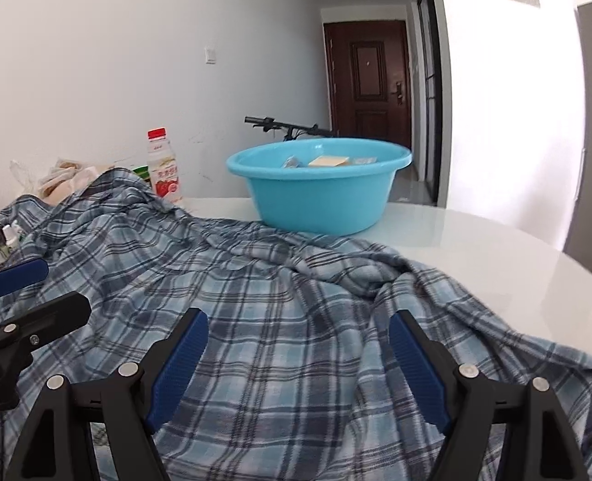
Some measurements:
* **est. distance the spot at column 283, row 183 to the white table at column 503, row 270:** 0.32m
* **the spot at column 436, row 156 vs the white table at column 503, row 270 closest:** The white table at column 503, row 270
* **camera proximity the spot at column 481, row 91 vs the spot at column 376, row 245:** The spot at column 376, row 245
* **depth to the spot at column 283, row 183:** 0.35m
